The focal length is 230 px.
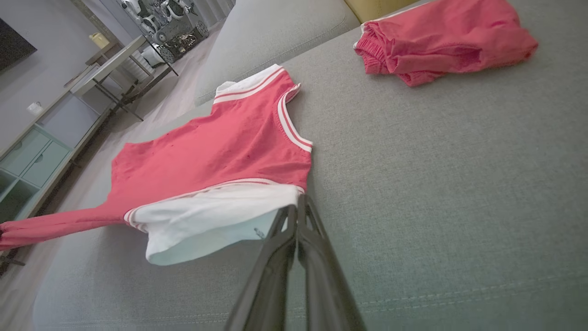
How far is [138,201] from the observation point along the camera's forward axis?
0.342m

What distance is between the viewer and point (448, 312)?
6.41 inches

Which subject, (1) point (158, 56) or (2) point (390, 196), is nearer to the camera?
(2) point (390, 196)

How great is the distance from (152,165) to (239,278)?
29.7 centimetres

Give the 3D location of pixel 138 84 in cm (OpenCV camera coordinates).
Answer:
(-209.6, -133.7, 298.6)

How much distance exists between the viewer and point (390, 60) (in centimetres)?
25.5

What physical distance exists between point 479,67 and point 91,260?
615mm

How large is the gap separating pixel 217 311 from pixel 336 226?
6.32 inches

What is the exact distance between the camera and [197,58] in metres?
2.469

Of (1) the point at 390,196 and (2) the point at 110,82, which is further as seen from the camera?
(2) the point at 110,82

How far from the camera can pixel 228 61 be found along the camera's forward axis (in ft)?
2.313

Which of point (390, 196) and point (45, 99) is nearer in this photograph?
point (390, 196)

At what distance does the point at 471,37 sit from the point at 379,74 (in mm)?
104

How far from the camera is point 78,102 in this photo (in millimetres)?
2054

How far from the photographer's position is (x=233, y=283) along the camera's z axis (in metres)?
0.248

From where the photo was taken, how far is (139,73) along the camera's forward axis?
290.2 centimetres

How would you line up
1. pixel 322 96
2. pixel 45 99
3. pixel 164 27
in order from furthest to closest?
1. pixel 164 27
2. pixel 45 99
3. pixel 322 96

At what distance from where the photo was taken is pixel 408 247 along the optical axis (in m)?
0.190

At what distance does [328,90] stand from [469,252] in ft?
0.844

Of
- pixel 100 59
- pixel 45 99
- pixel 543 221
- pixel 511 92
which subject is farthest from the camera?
pixel 100 59

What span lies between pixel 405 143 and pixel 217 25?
379.6 centimetres

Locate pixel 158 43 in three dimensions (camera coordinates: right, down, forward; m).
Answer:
(-1.763, -1.819, 2.876)

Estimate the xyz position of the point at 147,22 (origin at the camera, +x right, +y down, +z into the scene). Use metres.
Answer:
(-1.948, -2.138, 2.898)
